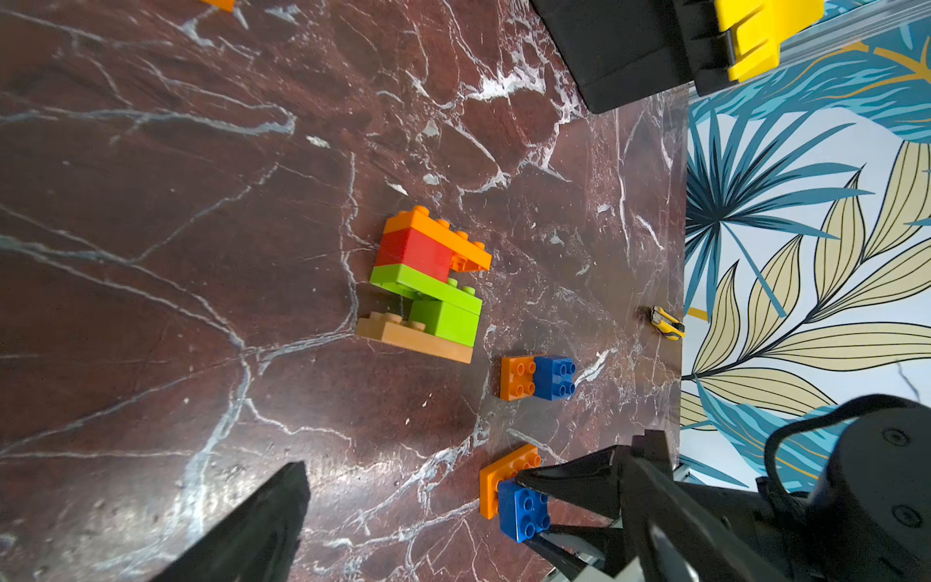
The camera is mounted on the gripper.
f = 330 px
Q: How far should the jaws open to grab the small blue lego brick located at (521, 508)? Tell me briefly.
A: The width across the small blue lego brick located at (521, 508) works out to 3.6 cm.
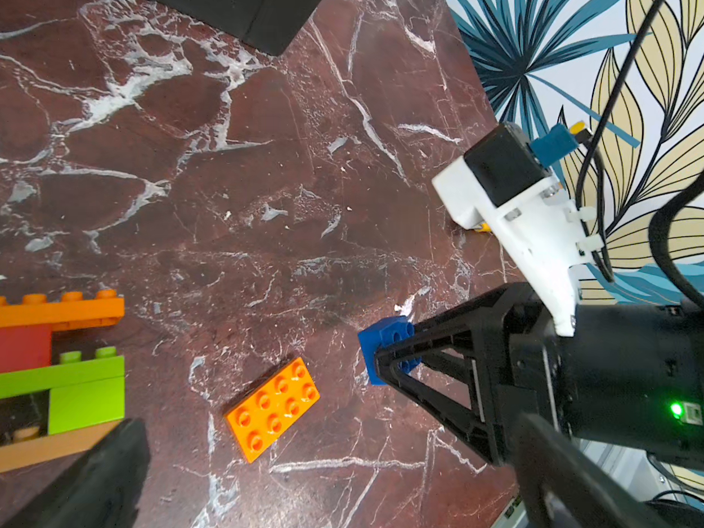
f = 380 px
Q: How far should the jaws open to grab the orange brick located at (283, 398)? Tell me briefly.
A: The width across the orange brick located at (283, 398) works out to 3.4 cm.
